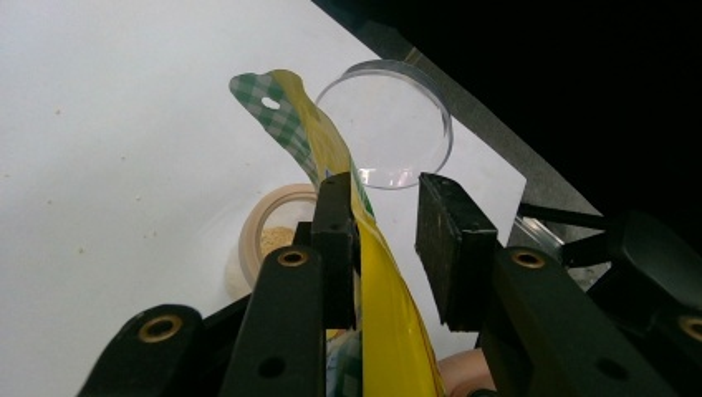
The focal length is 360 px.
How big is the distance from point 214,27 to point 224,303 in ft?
0.885

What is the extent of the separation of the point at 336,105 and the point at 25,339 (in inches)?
9.26

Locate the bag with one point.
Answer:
[331, 141]

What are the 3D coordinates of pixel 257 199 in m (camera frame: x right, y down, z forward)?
(-0.079, 0.001, 0.310)

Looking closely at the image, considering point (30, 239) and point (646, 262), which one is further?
point (646, 262)

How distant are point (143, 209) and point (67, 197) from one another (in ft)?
0.160

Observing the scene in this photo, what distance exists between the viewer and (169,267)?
263 mm

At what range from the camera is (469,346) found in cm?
34.1

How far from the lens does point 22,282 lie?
0.226 metres

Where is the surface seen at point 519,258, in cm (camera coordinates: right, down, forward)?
(3.5, 1.3, 7.3)

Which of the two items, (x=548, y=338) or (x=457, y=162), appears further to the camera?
(x=457, y=162)

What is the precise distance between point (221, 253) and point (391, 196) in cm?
17.5

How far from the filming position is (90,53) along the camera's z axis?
0.978ft

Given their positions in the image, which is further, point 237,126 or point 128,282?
point 237,126

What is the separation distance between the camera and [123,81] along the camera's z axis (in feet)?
0.986

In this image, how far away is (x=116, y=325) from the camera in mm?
237

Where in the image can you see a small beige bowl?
(265,240)

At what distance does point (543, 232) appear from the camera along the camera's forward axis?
1.435 m

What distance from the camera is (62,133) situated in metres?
0.267
